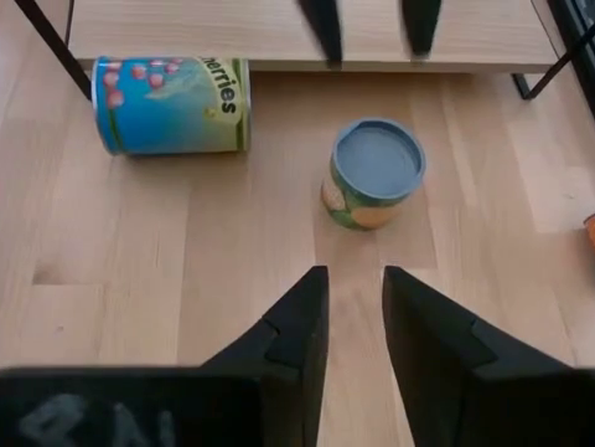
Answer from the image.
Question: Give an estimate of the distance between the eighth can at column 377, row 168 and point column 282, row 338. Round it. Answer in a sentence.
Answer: Between the eighth can at column 377, row 168 and point column 282, row 338, the distance is 9 in.

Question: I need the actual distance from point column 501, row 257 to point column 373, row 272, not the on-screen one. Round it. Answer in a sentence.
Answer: The distance from point column 501, row 257 to point column 373, row 272 is 4 in.

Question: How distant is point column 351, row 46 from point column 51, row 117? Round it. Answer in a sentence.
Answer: From point column 51, row 117 to point column 351, row 46 it is 10 in.

